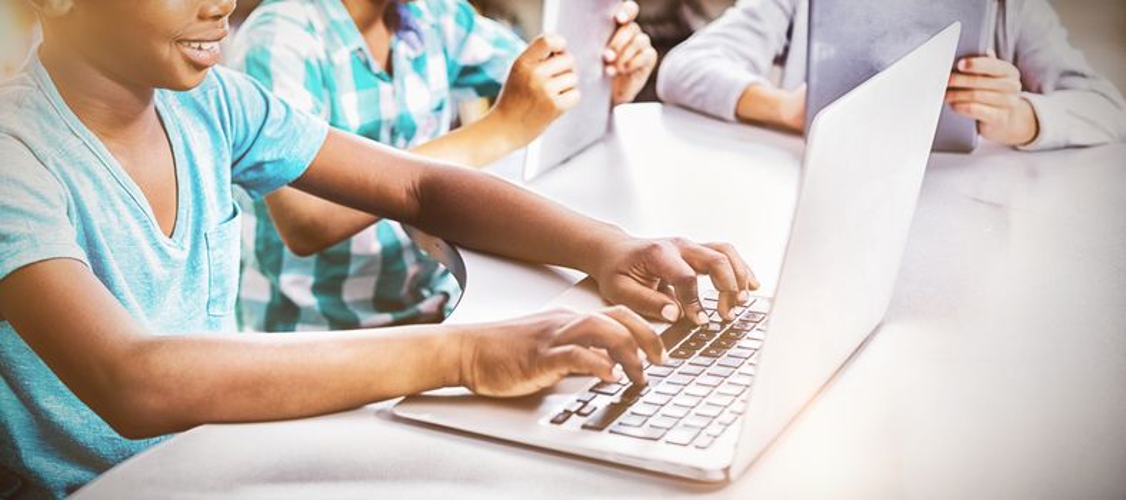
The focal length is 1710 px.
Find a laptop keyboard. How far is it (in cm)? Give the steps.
Position in the image: (682, 383)
Opposite edges: (553, 423), (765, 335)
Span in the image = √((765 − 553)² + (423 − 335)²) = 230 px
Real span ≈ 14.4 cm
Depth = focal length × real span / span in the image = 1710 × 14.4 / 230 = 107.1 cm
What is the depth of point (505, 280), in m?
1.274
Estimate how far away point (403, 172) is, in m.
1.397
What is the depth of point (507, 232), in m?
1.313
